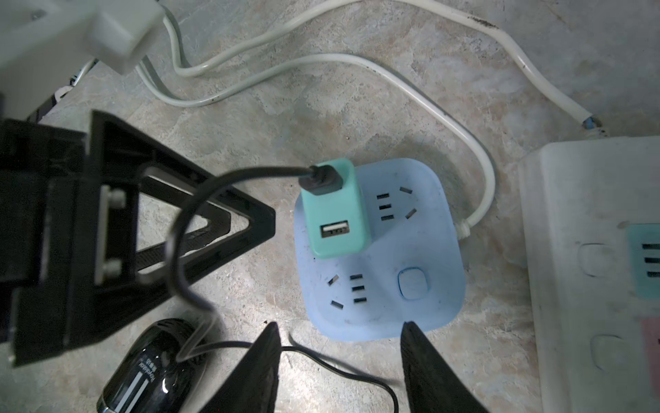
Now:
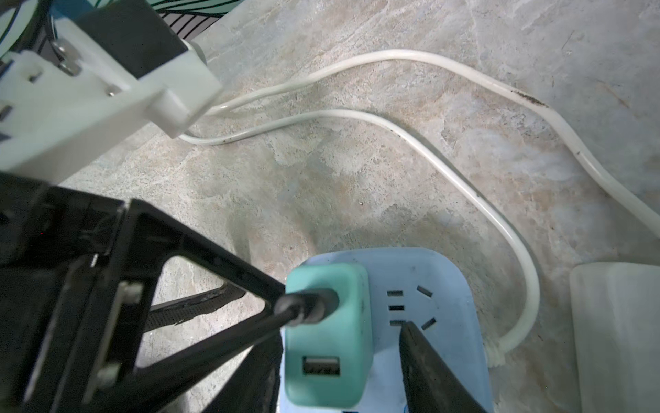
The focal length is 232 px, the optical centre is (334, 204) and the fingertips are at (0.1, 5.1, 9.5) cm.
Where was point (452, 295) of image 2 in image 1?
[428, 188]
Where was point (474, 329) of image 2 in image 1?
[446, 211]
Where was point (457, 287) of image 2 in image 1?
[430, 182]
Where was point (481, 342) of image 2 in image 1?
[451, 222]
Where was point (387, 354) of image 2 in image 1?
[382, 242]
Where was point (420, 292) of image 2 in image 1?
[403, 191]
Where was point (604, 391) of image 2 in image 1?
[539, 237]
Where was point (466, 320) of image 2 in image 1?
[439, 204]
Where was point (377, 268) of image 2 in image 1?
[367, 179]
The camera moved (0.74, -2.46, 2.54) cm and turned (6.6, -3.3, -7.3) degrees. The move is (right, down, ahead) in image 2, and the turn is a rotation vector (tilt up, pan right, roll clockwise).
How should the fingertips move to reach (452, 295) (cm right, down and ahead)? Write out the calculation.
Same point in image 1: (428, 188)
Lens distortion: small, but non-square pixels can throw off triangulation
Estimated depth ≈ 10.9 cm
Right of the camera ≈ 5.5 cm
Down from the camera ≈ 4.0 cm
Offset = (right, down, depth) − fingertips = (5.5, 4.0, 10.9) − (0.1, 5.1, 9.5) = (5.4, -1.1, 1.4) cm
If I closed now, would that point be between the fingertips? no
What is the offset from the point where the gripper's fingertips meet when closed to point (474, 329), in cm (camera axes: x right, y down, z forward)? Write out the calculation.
Same point in image 1: (446, 211)
Lens distortion: small, but non-square pixels can throw off triangulation
Estimated depth ≈ 10.4 cm
Right of the camera ≈ 6.3 cm
Down from the camera ≈ 5.2 cm
Offset = (right, down, depth) − fingertips = (6.3, 5.2, 10.4) − (0.1, 5.1, 9.5) = (6.2, 0.1, 0.9) cm
If I closed now, would that point be between the fingertips? no
